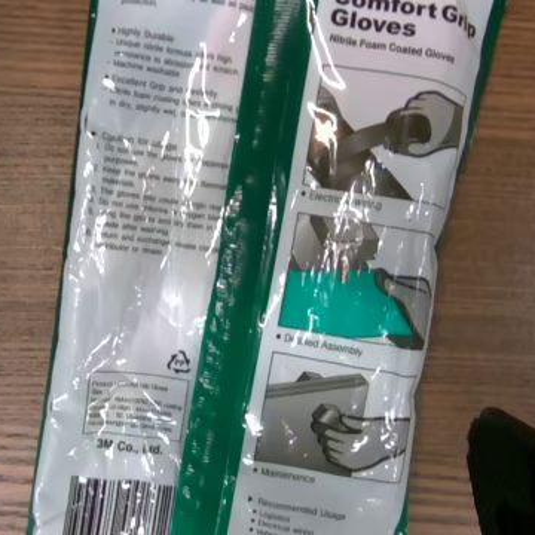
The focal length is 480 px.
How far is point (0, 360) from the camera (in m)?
0.177
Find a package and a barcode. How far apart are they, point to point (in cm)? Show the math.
Package: at (355, 134), depth ≈ 15.4 cm
Barcode: at (115, 506), depth ≈ 16.6 cm
Difference in the image plane ≈ 14.9 cm
Depth difference = 16.6 - 15.4 = 1.2 cm
Distance = sqrt(difference in the image plane^2 + depth difference^2) = sqrt(14.9^2 + 1.2^2) = 14.9 cm
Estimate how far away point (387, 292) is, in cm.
15.8
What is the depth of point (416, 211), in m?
0.156
